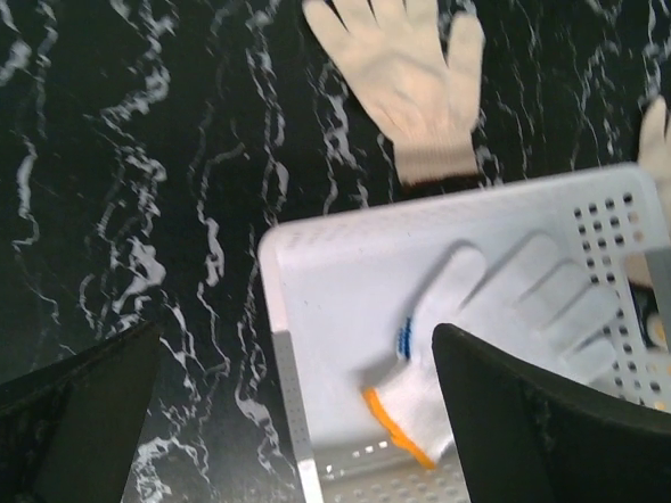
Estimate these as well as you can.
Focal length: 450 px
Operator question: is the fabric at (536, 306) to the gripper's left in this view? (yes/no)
No
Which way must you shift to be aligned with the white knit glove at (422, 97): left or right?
Right
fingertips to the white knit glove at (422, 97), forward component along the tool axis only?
0.285 metres
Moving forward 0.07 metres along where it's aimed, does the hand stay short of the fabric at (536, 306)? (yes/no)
Yes
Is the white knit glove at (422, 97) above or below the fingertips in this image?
Above
